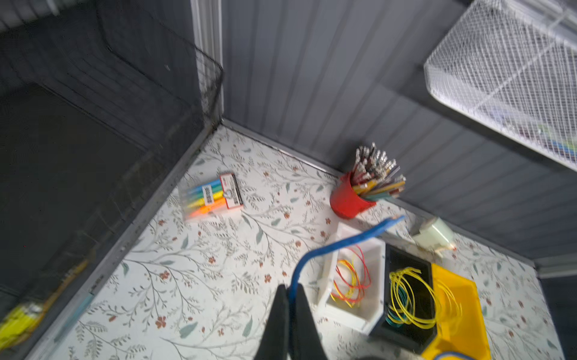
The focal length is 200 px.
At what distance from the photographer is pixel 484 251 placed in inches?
25.46

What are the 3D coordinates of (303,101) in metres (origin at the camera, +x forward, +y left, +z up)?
(0.530, -0.038, 0.194)

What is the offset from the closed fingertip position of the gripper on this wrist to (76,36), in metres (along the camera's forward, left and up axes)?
(0.129, 0.234, 0.200)

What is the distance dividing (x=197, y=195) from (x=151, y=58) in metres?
0.269

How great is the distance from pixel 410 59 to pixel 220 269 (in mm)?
553

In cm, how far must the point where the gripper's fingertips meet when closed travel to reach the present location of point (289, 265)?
40.6

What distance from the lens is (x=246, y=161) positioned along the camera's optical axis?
0.584 meters

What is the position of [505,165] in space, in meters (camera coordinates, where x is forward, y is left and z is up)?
(0.484, -0.520, 0.034)

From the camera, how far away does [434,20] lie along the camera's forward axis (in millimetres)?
336

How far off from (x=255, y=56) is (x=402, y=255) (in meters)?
0.557

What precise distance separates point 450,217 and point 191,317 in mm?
794

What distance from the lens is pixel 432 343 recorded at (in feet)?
1.349

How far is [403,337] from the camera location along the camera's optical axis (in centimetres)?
41.8

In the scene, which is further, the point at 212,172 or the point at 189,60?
the point at 212,172

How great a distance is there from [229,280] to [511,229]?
846mm

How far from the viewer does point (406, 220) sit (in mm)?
627

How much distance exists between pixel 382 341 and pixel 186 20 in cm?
74.4

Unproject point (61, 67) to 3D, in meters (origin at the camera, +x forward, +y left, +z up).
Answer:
(0.222, 0.250, 0.116)

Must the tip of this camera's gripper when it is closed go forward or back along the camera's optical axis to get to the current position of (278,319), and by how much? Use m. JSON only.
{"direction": "back", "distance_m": 0.023}

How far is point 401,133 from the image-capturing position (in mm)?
510

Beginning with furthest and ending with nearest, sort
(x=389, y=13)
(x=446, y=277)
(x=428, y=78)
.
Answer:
(x=446, y=277) > (x=389, y=13) > (x=428, y=78)

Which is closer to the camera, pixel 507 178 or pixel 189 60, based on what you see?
pixel 189 60

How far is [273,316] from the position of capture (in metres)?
0.073

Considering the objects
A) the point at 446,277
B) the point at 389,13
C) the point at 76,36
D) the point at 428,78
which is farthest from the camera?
the point at 446,277

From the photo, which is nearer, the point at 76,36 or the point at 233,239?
the point at 76,36

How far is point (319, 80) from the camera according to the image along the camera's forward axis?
0.474m

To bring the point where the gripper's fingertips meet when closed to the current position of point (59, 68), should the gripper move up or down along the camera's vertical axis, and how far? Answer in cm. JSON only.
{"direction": "up", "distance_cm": 16.5}
